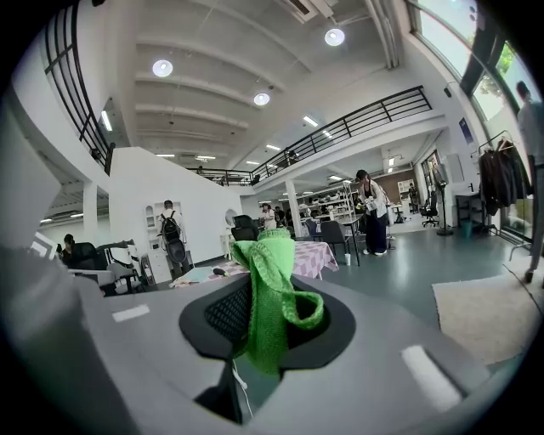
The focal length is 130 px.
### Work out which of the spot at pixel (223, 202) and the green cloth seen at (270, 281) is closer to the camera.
The green cloth seen at (270, 281).

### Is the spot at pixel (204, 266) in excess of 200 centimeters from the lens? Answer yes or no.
Yes.

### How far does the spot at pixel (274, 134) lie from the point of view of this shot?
573.7 centimeters.

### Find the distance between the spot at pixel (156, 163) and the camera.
275.4 centimeters.

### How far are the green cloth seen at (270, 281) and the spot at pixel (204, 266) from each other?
381.8 centimeters.

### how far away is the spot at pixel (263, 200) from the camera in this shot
729.0 centimeters.

